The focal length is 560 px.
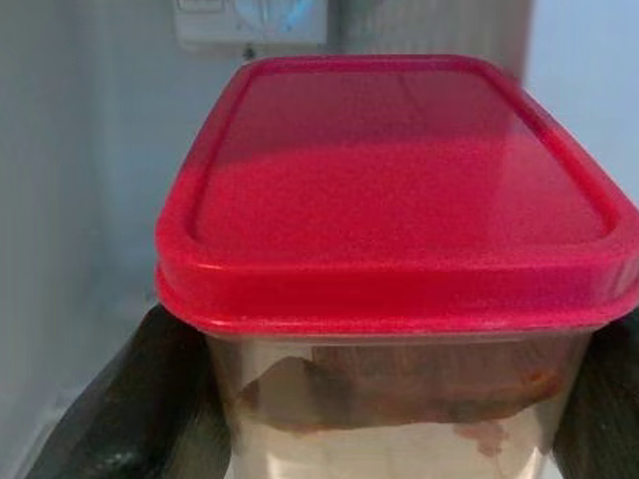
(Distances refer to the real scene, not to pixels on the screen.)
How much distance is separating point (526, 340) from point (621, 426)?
0.016 metres

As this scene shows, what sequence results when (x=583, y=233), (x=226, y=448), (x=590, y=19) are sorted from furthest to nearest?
(x=590, y=19) → (x=226, y=448) → (x=583, y=233)

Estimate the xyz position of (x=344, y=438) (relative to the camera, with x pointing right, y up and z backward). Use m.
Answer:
(0.003, -0.028, -0.078)

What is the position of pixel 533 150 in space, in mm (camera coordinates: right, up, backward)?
(33, 14, -83)

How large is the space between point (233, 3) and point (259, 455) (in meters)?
0.301

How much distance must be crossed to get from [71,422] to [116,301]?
0.323 meters

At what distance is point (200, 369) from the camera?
70 mm

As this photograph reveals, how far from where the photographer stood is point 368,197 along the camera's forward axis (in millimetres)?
70

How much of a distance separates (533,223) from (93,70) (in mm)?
350

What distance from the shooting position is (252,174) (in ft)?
0.251

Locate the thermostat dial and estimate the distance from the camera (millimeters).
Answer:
(262, 0), 328 millimeters

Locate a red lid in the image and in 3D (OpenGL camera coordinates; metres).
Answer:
(394,188), at (0.010, 0.007, -0.073)

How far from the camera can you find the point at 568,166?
0.079 meters

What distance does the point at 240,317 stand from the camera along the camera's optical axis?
0.062 m

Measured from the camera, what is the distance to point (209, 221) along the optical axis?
0.220 ft

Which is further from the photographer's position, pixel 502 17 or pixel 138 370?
pixel 502 17

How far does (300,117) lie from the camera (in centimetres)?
9.5

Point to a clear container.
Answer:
(394, 351)

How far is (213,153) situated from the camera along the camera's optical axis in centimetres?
8.2

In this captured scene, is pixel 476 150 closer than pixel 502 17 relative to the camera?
Yes
